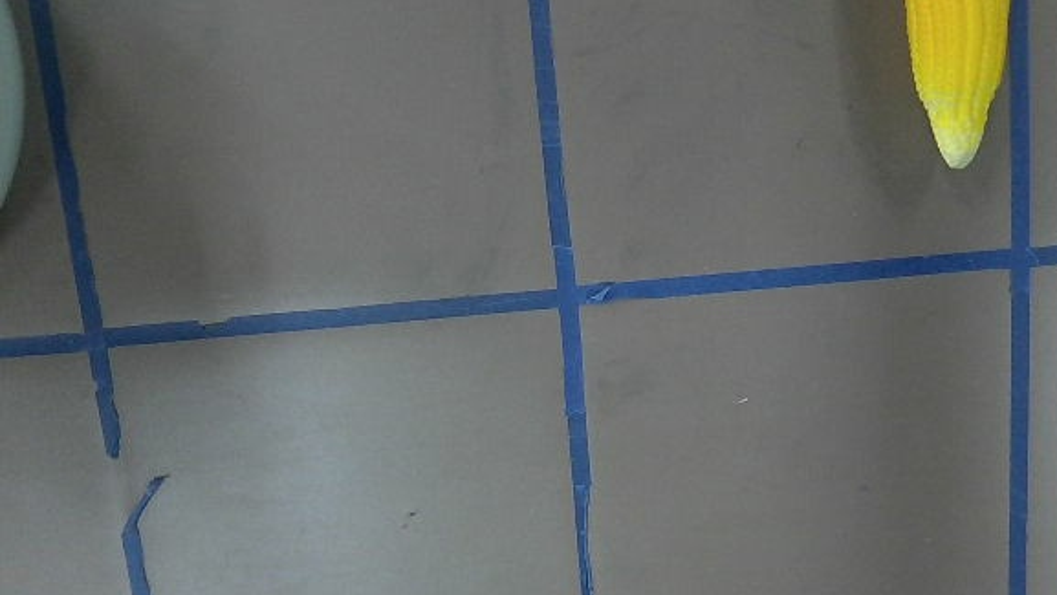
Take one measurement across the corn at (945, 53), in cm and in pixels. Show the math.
True size ~ 4.1 cm
Endpoints: (911, 53), (1004, 53)
Apparent size = 1004 - 911 = 93 px
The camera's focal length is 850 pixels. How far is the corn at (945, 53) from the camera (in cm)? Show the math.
Distance = focal length * true size / apparent size = 850 * 4.1 / 93 = 37.5 cm
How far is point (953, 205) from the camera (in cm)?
43.8
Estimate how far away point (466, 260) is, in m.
0.436
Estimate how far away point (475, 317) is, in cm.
44.2
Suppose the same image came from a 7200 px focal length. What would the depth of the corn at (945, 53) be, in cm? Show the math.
Distance = focal length * true size / apparent size = 7200 * 4.1 / 93 = 317.4 cm
